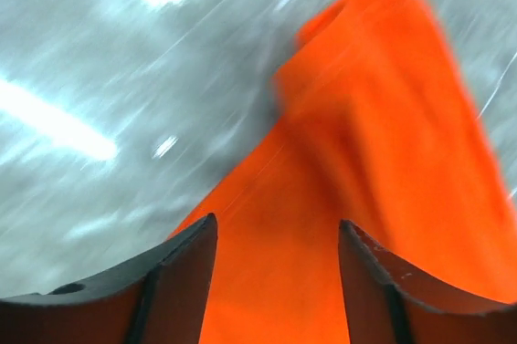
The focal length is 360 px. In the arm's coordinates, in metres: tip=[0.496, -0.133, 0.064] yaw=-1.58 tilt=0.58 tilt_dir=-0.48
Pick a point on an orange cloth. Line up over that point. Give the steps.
Orange cloth: at (376, 144)
Going straight down, the gripper lands at: (255, 186)
Gap right in the picture ≈ 0.065 m
Gap up in the picture ≈ 0.021 m
Picture right, in the arm's axes = (cos(yaw), sin(yaw)) = (cos(-1.58), sin(-1.58)) = (-0.009, -1.000)
Picture up, in the arm's axes = (-sin(yaw), cos(yaw)) = (1.000, -0.009)
Move = gap right × picture right + gap up × picture up = 0.065 × (-0.009, -1.000) + 0.021 × (1.000, -0.009) = (0.020, -0.065) m
Goal = tip + move = (0.496, -0.133) + (0.020, -0.065) = (0.516, -0.198) m
Distance to move = √(0.020² + (-0.065)²) = 0.068 m
Lined up before moving (within 0.02 m)? 0.068 ≥ 0.02, so no
